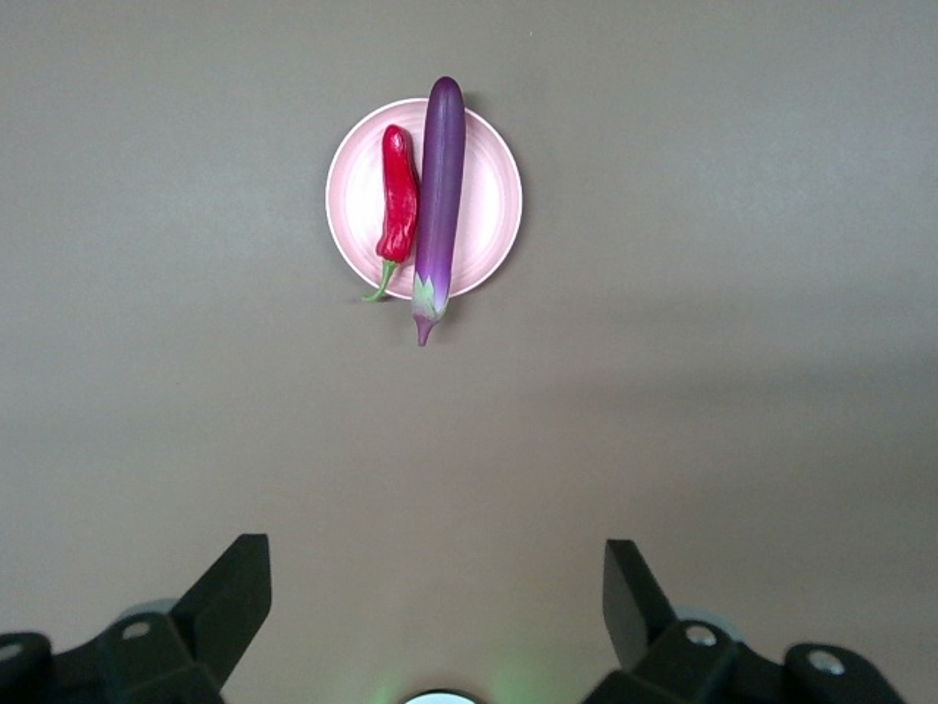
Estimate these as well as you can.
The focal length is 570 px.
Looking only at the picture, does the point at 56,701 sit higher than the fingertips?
no
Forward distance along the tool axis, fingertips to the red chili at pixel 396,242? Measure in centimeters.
41.1 centimeters
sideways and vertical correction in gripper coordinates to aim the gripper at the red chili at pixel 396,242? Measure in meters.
left: 0.067 meters, then up: 0.141 meters
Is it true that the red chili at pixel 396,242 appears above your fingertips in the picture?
yes
